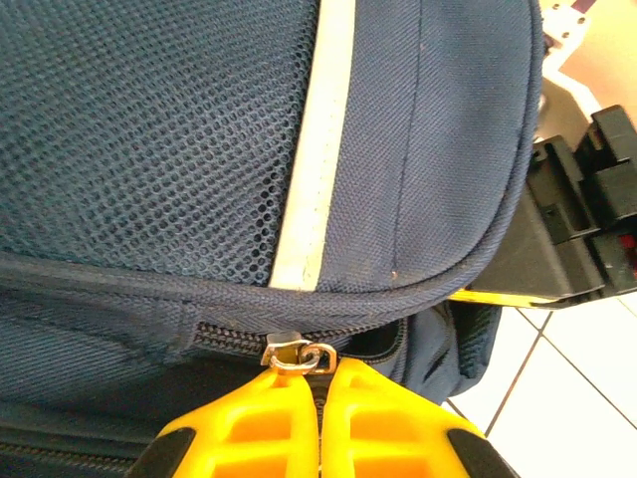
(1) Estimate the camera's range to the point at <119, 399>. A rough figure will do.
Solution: Around 10 cm.
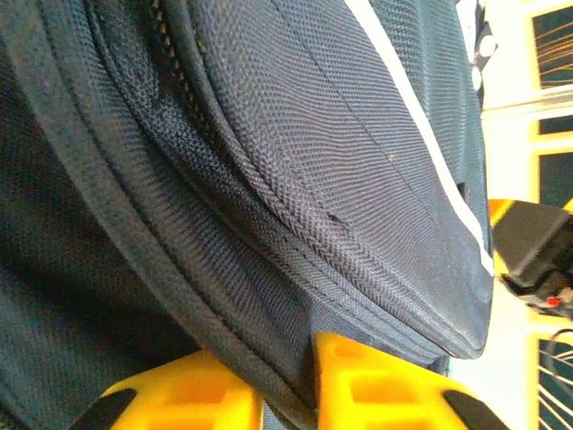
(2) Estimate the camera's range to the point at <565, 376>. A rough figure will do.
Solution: Around 61 cm.
